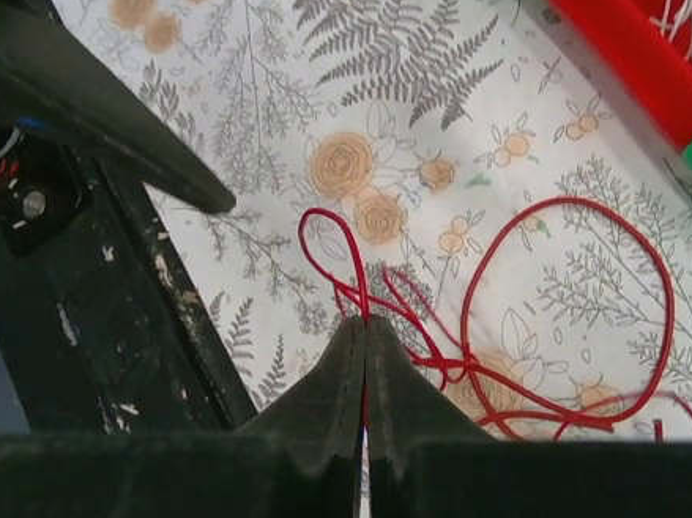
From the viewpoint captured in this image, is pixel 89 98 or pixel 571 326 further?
pixel 571 326

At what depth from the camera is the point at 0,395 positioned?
0.41 metres

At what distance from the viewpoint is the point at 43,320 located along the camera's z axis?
1.354 ft

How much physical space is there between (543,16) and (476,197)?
10.6 centimetres

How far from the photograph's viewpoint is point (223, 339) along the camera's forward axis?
0.36m

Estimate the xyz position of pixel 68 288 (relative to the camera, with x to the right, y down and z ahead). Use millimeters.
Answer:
(-182, 19, 412)

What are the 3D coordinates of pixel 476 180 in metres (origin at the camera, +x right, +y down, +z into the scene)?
(0.069, -0.041, 0.321)

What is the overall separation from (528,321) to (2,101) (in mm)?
242

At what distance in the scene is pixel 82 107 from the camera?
130 millimetres

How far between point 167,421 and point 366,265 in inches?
5.93

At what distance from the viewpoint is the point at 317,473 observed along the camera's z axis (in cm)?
4.1

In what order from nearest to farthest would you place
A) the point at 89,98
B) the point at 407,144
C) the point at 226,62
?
1. the point at 89,98
2. the point at 407,144
3. the point at 226,62

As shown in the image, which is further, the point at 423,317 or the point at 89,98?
the point at 423,317

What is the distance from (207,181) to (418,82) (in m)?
0.22

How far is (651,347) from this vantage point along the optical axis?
0.903 feet

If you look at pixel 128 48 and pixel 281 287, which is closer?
pixel 281 287

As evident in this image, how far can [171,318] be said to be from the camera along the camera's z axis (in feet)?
1.26

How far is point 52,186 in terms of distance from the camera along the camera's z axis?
0.43 metres

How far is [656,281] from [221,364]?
0.776 ft

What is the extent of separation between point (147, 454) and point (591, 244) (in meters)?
0.29

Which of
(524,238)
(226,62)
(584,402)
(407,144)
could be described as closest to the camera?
(584,402)

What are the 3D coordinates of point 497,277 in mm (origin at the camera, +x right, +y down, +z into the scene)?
(76, 9, 308)

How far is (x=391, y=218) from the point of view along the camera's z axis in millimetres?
335
